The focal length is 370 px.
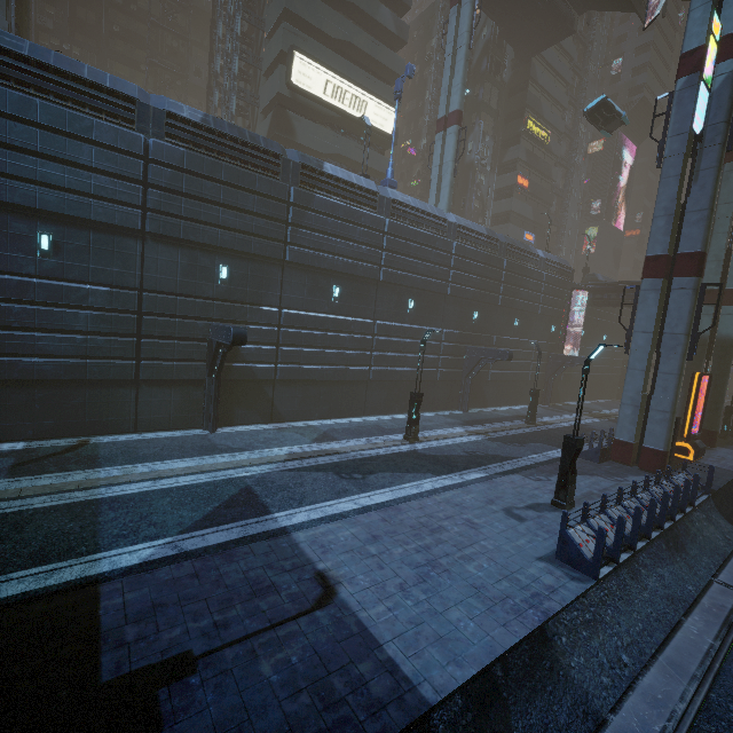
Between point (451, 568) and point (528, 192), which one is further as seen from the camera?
point (528, 192)

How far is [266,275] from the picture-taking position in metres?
17.9

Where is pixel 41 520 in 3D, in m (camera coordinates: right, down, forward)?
(-7.81, 3.71, 8.82)

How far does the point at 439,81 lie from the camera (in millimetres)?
43500

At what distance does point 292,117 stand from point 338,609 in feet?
109

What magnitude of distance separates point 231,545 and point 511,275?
27867 mm

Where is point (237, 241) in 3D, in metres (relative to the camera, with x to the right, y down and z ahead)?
(-5.88, -5.72, 16.72)

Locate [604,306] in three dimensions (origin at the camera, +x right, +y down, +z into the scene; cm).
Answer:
(2403, -608, 3706)

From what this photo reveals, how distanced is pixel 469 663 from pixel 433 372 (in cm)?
2017

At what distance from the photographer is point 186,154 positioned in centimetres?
1507

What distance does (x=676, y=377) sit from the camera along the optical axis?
16.6 meters

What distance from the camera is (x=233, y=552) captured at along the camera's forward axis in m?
8.36

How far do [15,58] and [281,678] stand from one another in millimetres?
19583

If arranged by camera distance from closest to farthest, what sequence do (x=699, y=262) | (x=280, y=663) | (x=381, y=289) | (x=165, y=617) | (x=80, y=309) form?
(x=280, y=663) → (x=165, y=617) → (x=80, y=309) → (x=699, y=262) → (x=381, y=289)

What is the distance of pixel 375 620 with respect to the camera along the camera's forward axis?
22.4ft

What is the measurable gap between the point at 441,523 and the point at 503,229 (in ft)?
139

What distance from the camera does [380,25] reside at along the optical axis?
3253 centimetres

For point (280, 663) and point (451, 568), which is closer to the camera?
point (280, 663)

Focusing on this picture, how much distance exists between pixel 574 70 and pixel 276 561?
67.3 m

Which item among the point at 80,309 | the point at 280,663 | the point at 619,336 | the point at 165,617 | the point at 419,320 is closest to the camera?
the point at 280,663

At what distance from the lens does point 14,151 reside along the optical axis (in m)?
12.2

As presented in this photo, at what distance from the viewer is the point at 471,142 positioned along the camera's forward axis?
41188mm
